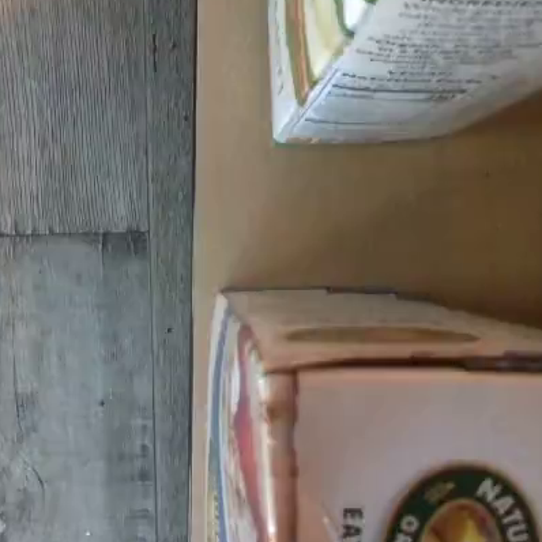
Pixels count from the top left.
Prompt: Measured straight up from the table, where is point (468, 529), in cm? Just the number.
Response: 19.9

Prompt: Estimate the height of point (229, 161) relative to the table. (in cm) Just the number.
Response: 0.0

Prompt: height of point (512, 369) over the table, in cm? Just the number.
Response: 19.8

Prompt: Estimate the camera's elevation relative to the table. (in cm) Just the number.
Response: 30.8

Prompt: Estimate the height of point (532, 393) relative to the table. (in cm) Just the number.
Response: 20.0

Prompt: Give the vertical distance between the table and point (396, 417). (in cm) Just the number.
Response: 20.0

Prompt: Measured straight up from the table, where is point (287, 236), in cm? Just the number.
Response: 0.0

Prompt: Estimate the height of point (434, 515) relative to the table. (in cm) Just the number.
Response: 19.9

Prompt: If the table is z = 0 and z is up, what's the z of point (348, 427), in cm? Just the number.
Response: 20.0

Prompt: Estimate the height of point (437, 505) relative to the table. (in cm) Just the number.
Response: 19.9

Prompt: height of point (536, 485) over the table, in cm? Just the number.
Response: 19.9

